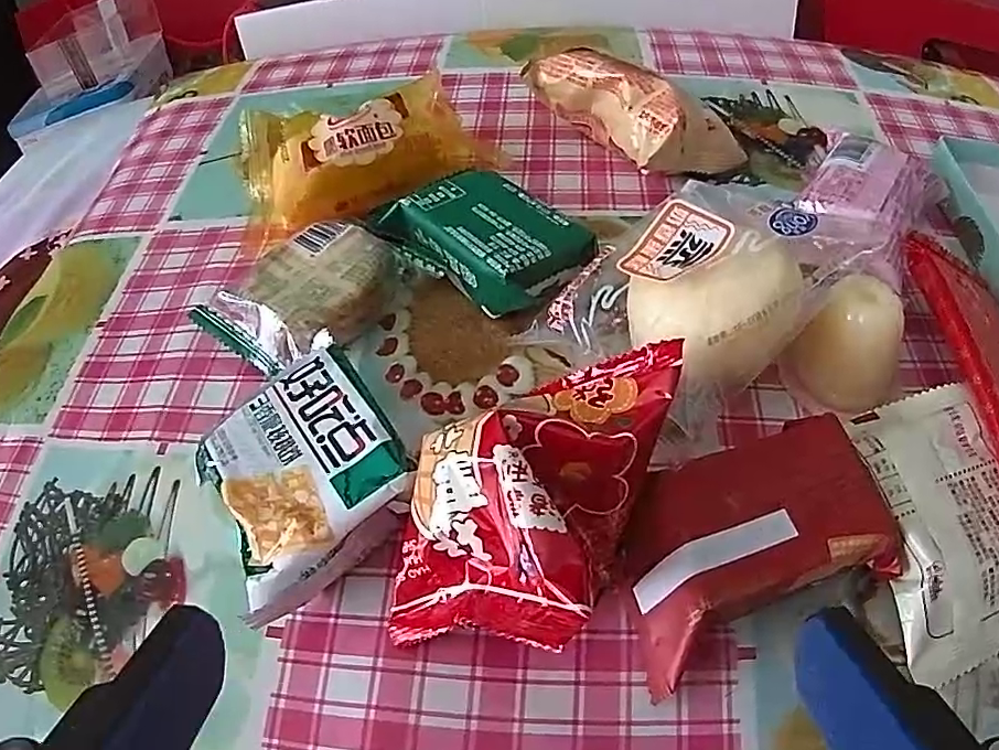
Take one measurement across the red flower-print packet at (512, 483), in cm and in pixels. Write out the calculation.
True size: about 5.1 cm
Edges: (421, 452), (626, 523)
Size in the image = sqrt((626 - 421)^2 + (523 - 452)^2) = 217 px
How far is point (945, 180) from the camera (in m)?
0.253
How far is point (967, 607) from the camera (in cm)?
14.7
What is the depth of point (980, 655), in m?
0.148
